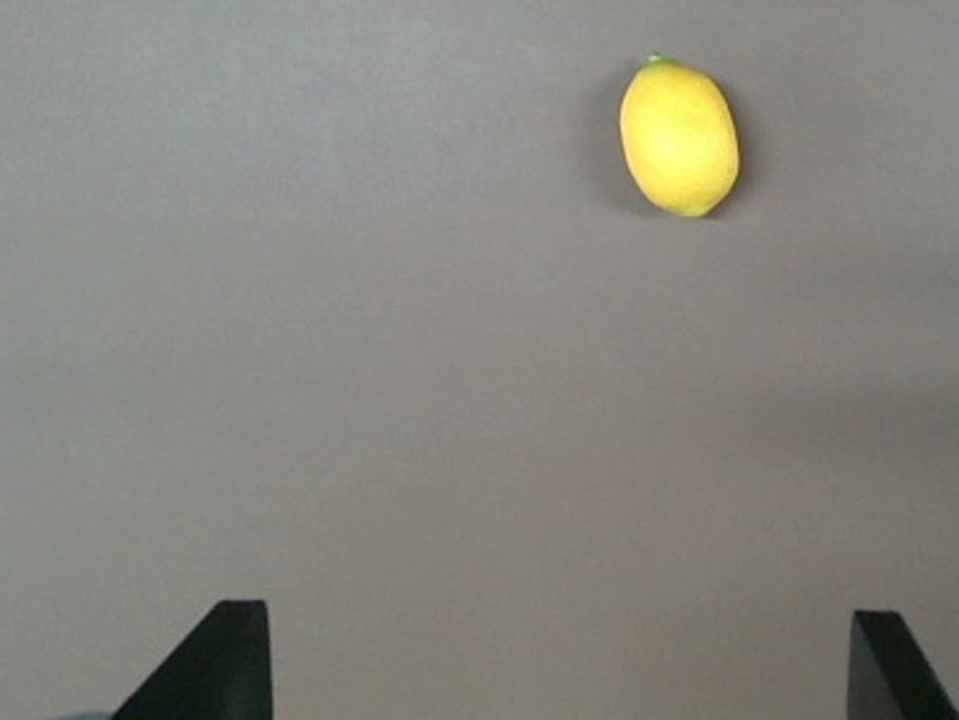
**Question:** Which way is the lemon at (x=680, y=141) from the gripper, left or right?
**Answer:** Right.

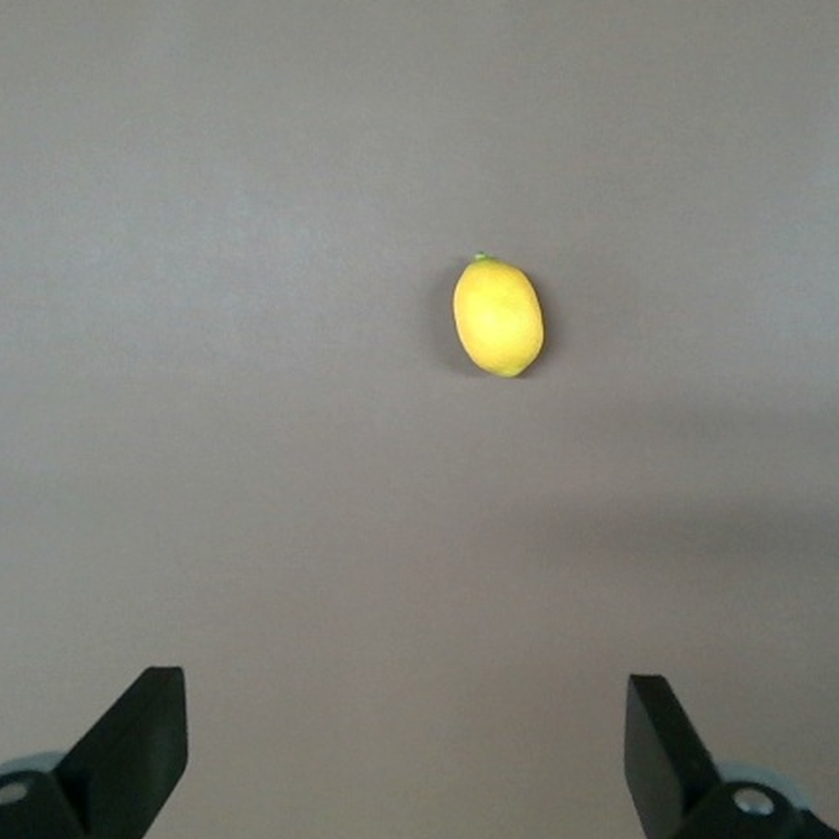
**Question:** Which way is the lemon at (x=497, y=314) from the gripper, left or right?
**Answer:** Right.

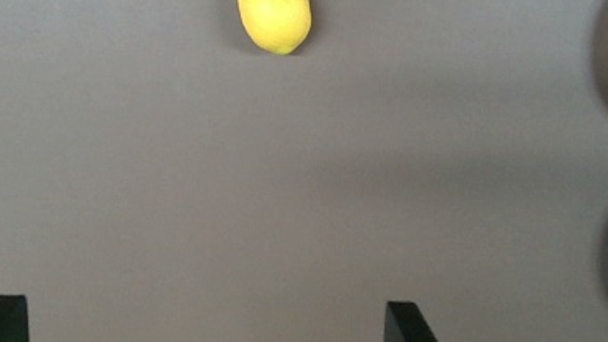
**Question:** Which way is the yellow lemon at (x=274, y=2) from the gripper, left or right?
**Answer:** Right.

